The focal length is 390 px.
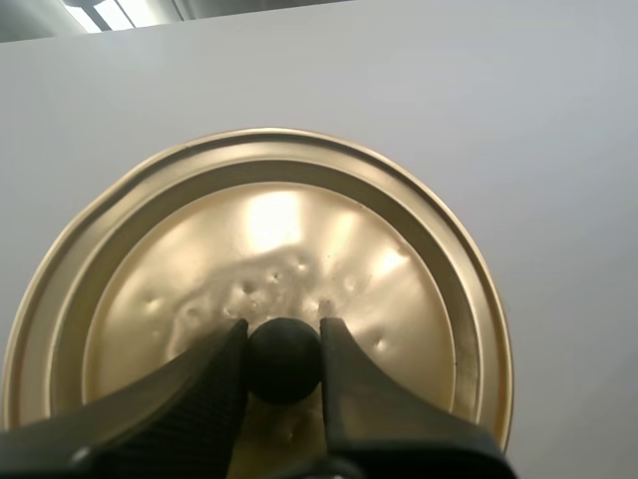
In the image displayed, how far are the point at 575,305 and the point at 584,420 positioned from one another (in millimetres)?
129

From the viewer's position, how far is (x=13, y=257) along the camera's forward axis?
1.247 feet

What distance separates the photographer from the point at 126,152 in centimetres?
39.5

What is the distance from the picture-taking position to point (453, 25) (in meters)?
0.425

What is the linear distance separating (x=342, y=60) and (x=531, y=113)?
216mm

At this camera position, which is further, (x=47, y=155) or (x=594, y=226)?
(x=594, y=226)

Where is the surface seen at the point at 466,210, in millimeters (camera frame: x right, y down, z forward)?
(150, -30, 414)

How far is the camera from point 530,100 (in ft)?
1.393

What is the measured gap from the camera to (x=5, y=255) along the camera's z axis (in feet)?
1.247

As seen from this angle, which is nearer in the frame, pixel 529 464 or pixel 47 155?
pixel 47 155

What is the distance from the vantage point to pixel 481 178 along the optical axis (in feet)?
1.368

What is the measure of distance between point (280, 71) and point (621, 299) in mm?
448

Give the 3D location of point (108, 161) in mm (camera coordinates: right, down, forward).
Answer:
(-223, -79, 393)

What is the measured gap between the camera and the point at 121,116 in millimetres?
397

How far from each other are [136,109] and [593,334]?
1.798ft

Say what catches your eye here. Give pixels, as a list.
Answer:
- lid (300, 214)

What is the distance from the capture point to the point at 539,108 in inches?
16.72
